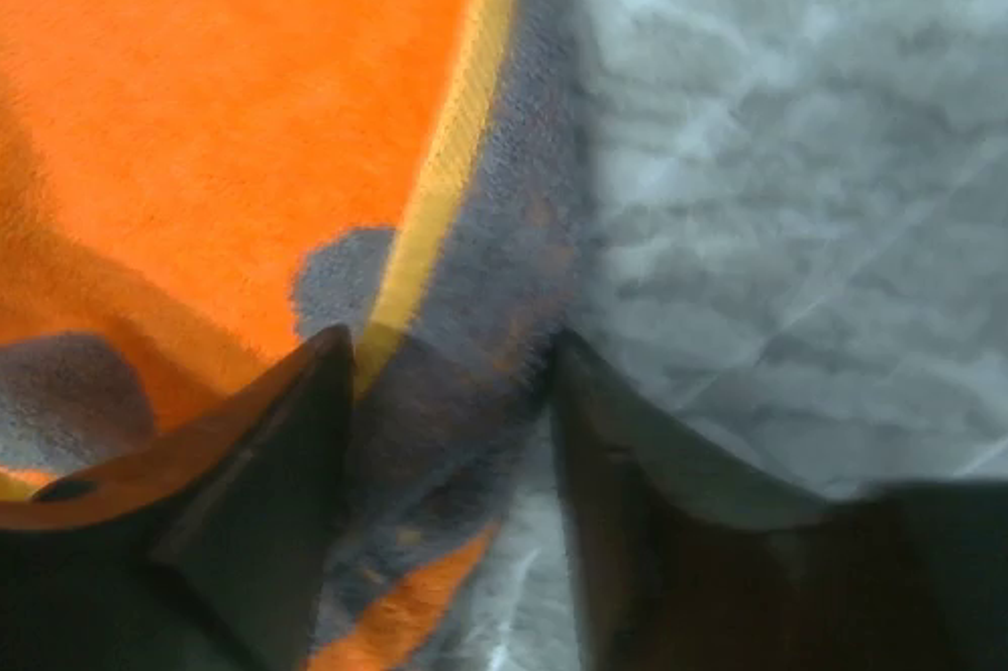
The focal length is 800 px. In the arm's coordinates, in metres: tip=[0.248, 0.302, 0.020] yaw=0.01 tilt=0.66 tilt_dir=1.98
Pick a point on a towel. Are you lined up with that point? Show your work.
Towel: at (192, 77)
Where the gripper would land, going straight down: (447, 349)
Gap right in the picture ≈ -0.051 m
Gap up in the picture ≈ 0.049 m
Picture right, in the arm's axes = (cos(yaw), sin(yaw)) = (cos(0.01), sin(0.01)) = (1.000, 0.010)
Picture up, in the arm's axes = (-sin(yaw), cos(yaw)) = (-0.010, 1.000)
Move = gap right × picture right + gap up × picture up = -0.051 × (1.000, 0.010) + 0.049 × (-0.010, 1.000) = (-0.051, 0.048) m
New position = tip + move = (0.248, 0.302) + (-0.051, 0.048) = (0.197, 0.350) m
Distance to move = √((-0.051)² + 0.048²) = 0.070 m
Lined up (within 0.02 m)? 0.070 ≥ 0.02, so no
